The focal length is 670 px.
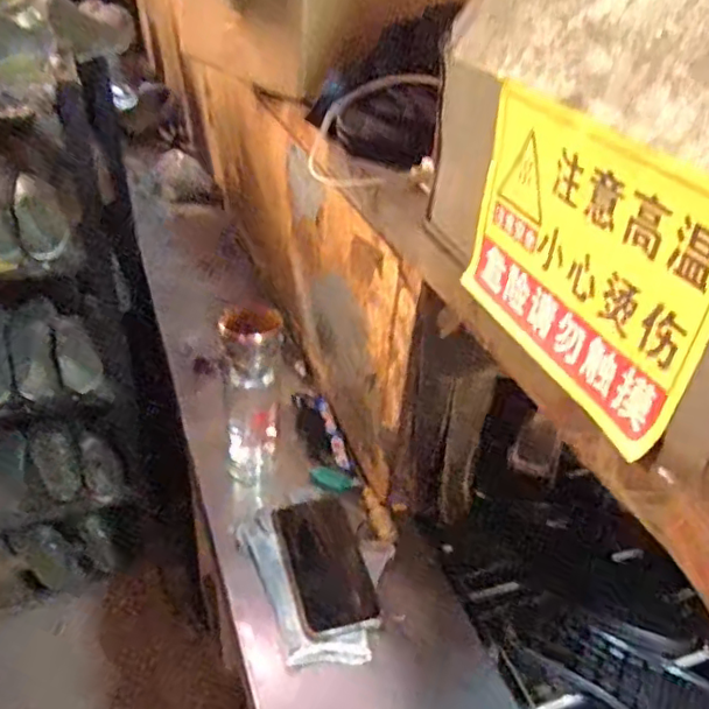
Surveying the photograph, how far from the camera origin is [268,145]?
99.1 cm

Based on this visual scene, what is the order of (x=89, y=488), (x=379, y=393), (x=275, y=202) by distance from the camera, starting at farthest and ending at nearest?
1. (x=89, y=488)
2. (x=275, y=202)
3. (x=379, y=393)

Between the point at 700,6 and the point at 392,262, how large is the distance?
34.7cm

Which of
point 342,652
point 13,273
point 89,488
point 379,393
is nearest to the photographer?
point 342,652

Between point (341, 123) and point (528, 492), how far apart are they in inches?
18.08

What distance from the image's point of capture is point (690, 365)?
0.323 metres

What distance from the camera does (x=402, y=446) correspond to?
2.319ft

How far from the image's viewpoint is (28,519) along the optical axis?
3.801 ft

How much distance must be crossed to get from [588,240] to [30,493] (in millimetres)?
1064

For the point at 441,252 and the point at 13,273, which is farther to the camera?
the point at 13,273

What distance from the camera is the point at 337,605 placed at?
0.653m

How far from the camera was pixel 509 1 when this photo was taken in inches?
16.66

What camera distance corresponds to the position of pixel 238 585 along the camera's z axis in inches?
25.93

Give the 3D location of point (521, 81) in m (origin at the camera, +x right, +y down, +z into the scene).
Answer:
(0.102, -0.167, 0.407)

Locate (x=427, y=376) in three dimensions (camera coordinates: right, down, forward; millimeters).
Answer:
(73, 22, 667)

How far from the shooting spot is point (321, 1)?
0.790 meters

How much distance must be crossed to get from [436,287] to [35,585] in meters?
1.054

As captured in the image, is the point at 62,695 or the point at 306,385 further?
the point at 62,695

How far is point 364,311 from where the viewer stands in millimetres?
724

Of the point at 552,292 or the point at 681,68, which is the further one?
the point at 552,292

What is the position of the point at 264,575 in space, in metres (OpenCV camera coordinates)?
(-0.091, 0.223, 0.673)

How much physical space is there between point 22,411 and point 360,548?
625 millimetres

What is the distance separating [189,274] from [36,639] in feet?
2.432
